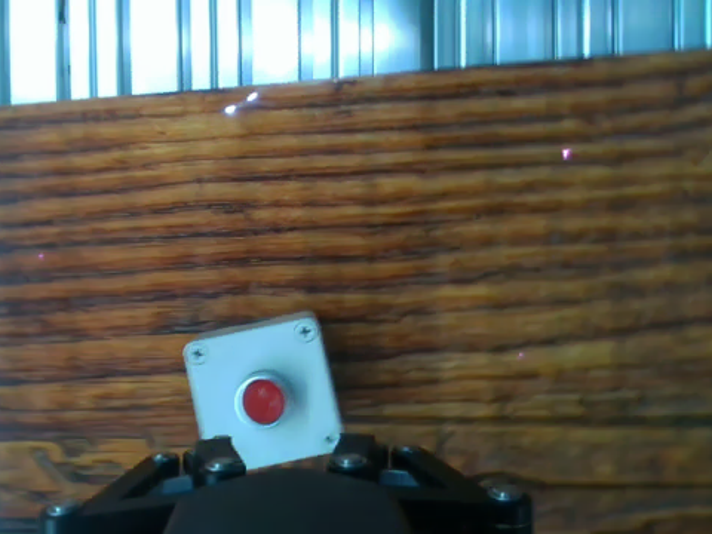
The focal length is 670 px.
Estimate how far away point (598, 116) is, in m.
0.422
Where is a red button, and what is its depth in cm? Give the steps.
Location: (261, 399)
Endpoints: (244, 392), (282, 411)
Size in the image = √((282 - 244)² + (411 - 392)²) = 42 px
Actual size ≈ 2.2 cm
Depth = focal length · actual size / size in the image = 670 · 2.2 / 42 = 35.1 cm
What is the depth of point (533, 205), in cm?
42.4
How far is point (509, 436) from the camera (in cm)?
42.8
